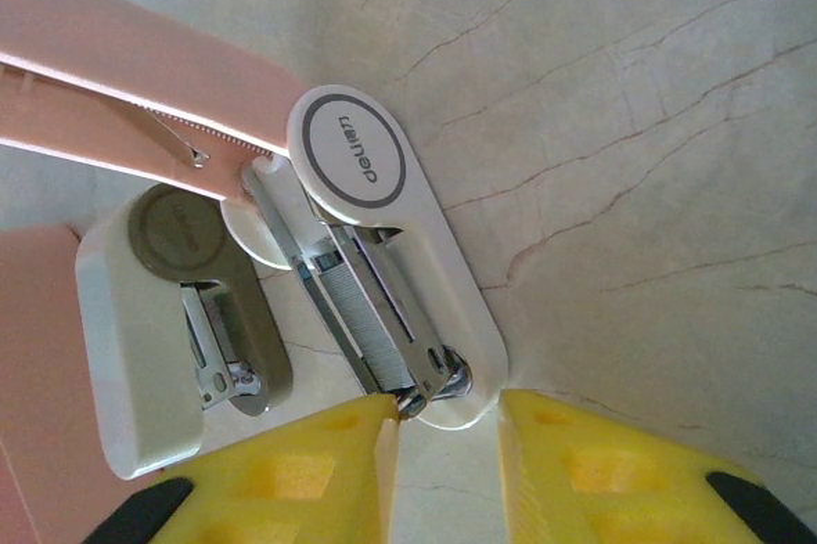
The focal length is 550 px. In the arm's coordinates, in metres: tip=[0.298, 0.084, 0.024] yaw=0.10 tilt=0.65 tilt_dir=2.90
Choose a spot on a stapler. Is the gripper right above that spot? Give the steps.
Stapler: at (108, 86)
Where the gripper would land: (464, 401)
Offset right in the picture: about -0.027 m
Offset up in the picture: about 0.057 m
Picture right, in the arm's axes = (cos(yaw), sin(yaw)) = (cos(0.10), sin(0.10)) = (0.995, 0.100)
Picture up, in the arm's axes = (-sin(yaw), cos(yaw)) = (-0.100, 0.995)
Move = offset right * picture right + offset up * picture up = -0.027 * (0.995, 0.100) + 0.057 * (-0.100, 0.995) = (-0.033, 0.054) m
Target = tip + move = (0.298, 0.084) + (-0.033, 0.054) = (0.265, 0.138) m
Length of the move = sqrt((-0.033)^2 + 0.054^2) = 0.063 m
Lined up (within 0.02 m)? 0.063 >= 0.02, so no
